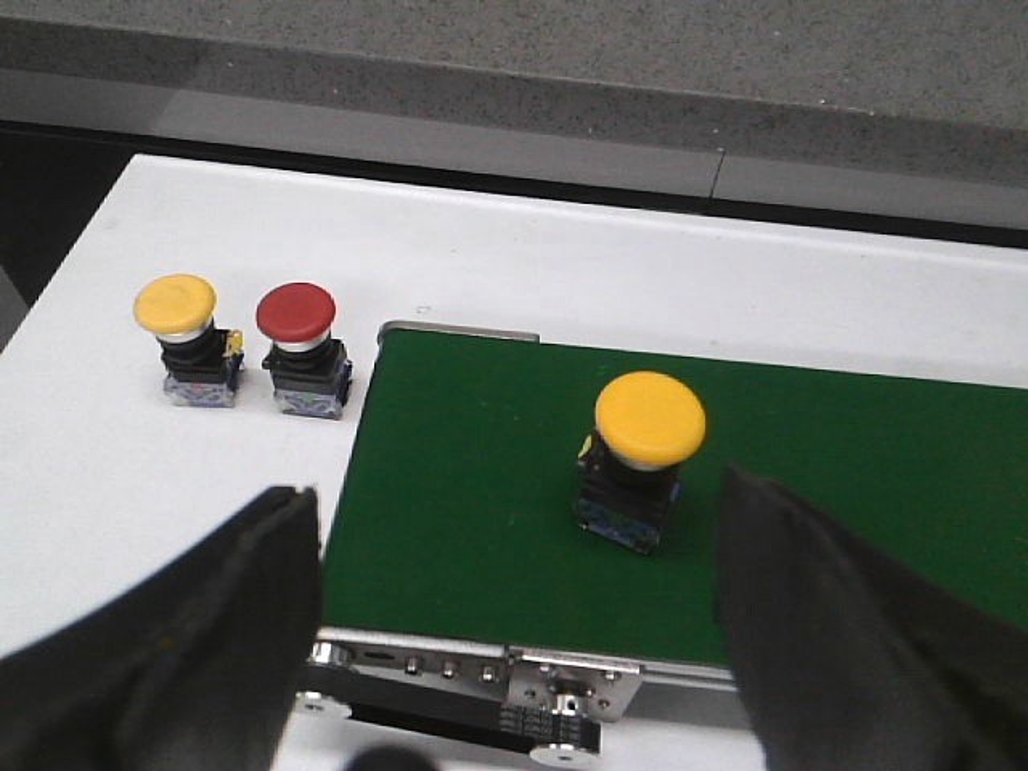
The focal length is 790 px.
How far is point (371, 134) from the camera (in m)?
0.54
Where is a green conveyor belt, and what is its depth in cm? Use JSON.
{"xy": [455, 542], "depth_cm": 32.1}
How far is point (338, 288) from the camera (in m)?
0.50
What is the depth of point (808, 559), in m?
0.09
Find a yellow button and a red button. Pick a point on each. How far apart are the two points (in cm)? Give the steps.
Yellow button: at (651, 418), depth ≈ 27.3 cm
Red button: at (294, 312), depth ≈ 38.6 cm
Difference in the image plane ≈ 16.1 cm
Depth difference = 38.6 − 27.3 = 11.3 cm
Straight-line distance = √(difference in the image plane² + depth difference²) = √(16.1² + 11.3²) = 19.7 cm
